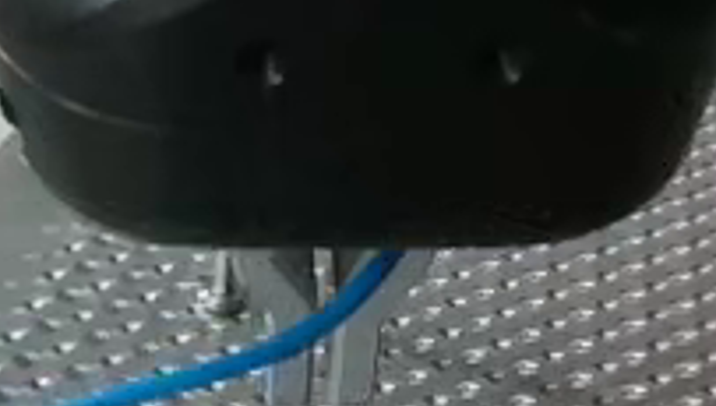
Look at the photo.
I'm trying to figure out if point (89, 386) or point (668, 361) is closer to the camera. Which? Point (89, 386).
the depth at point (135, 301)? 41.7 cm.
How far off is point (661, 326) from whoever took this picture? 44.9 cm.
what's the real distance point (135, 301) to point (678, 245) 24.5 cm.
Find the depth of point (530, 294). 45.6 cm.
